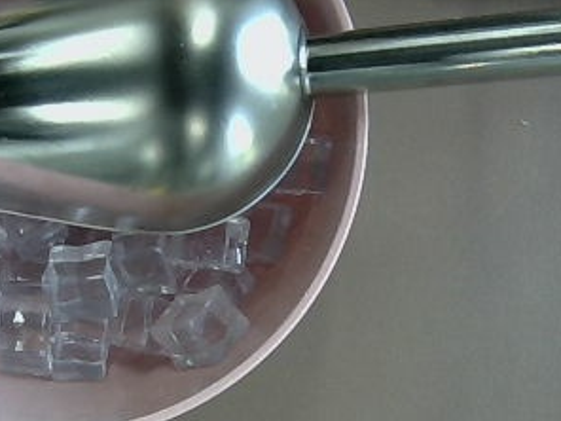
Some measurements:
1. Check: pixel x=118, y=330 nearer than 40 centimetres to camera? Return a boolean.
True
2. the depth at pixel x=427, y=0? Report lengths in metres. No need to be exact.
0.39 metres.
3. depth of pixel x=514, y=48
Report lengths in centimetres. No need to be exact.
26 centimetres.
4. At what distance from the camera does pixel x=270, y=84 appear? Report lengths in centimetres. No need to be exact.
26 centimetres.
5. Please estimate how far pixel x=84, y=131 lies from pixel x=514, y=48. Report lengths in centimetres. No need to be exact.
13 centimetres.
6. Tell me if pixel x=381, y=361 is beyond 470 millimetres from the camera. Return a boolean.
False
